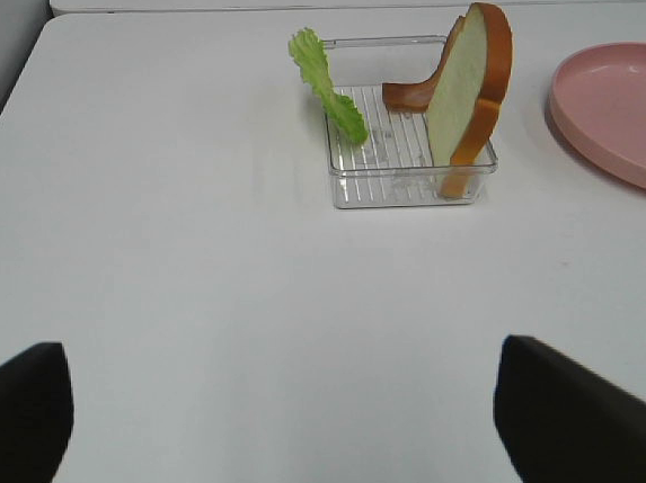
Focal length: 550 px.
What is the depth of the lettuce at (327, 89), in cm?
50.3
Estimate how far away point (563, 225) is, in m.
0.463
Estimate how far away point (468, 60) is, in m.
0.448
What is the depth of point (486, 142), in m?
0.464
